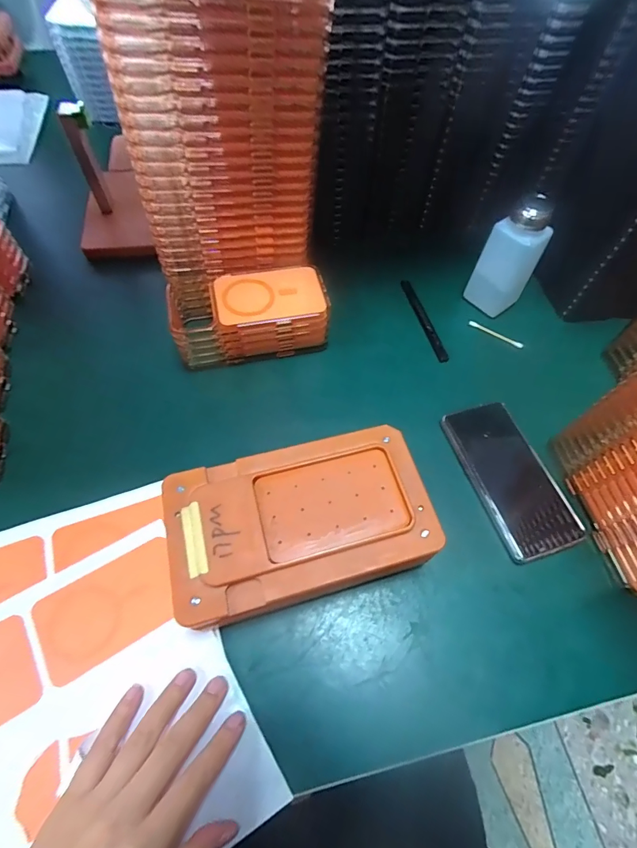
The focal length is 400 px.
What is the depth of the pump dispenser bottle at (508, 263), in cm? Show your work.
Endpoints: (542, 194), (481, 312)
Actual span ≈ 15.6 cm
Span in pixels = √((542 − 481)² + (312 − 194)²) = 133 px
Depth = focal length × actual span / span in pixels = 400 × 15.6 / 133 = 46.9 cm
